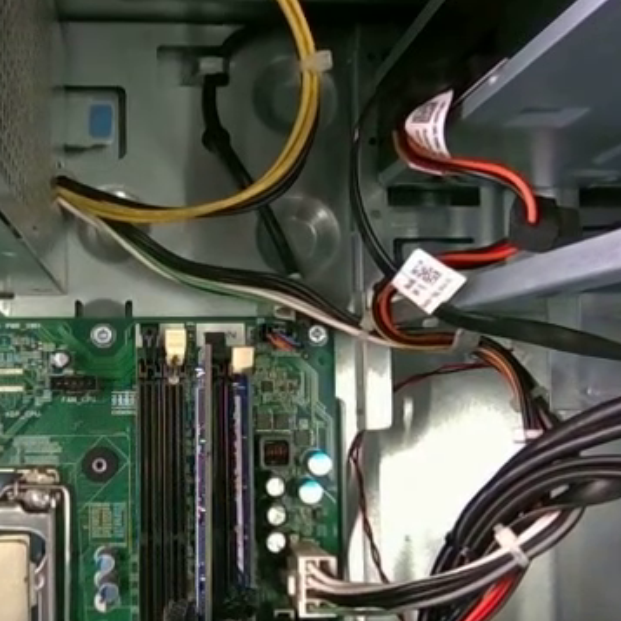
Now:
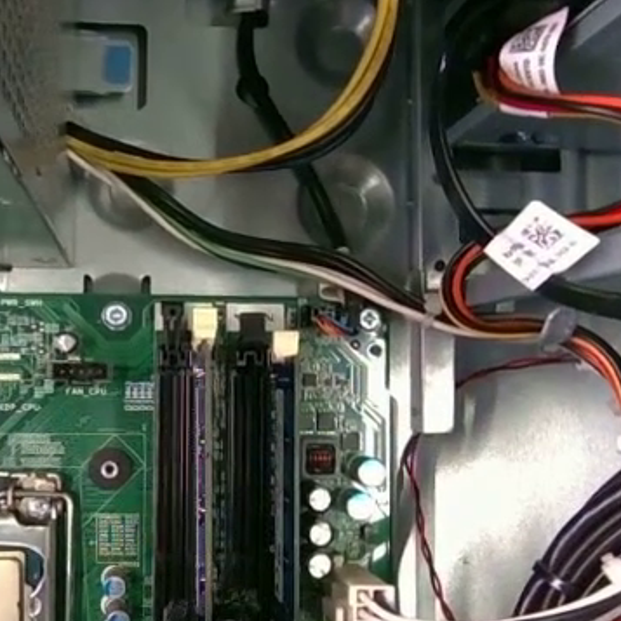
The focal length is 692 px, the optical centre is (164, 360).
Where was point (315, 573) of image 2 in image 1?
[273, 548]
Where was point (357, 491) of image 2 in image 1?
[308, 479]
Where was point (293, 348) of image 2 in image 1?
[248, 361]
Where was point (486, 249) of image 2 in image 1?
[393, 282]
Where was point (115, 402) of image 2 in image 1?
[103, 408]
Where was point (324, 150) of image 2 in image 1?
[268, 199]
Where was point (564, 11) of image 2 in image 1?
[450, 92]
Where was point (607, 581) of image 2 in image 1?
[498, 546]
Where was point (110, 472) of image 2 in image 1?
[100, 467]
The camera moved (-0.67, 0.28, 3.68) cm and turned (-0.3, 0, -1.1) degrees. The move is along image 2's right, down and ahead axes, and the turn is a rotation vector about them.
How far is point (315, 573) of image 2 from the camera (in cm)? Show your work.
Same point in image 1: (273, 548)
Lens distortion: small
With the camera's turn undone = (273, 548) rotated by (0.3, 0, 1.1) degrees = (269, 546)
Shift in x = 269 - 315 = -46 px
Pixels from centre = 269 - 164 = 105 px
Depth = (focal length * move right - pixels from centre * move ahead) / shift = (692 * (-0.67) - 105 * 3.68) / (-46) = (-463.64 - 386.4) / (-46) = -850.04 / (-46) = 18.5 cm
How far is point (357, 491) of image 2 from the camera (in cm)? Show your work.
Same point in image 1: (308, 479)
Lens distortion: small
With the camera's turn undone = (308, 479) rotated by (0.3, 0, 1.1) degrees = (306, 478)
Shift in x = 306 - 357 = -51 px
Pixels from centre = 306 - 164 = 142 px
Depth = (focal length * move right - pixels from centre * move ahead) / shift = (692 * (-0.67) - 142 * 3.68) / (-51) = (-463.64 - 522.56) / (-51) = -986.2 / (-51) = 19.3 cm
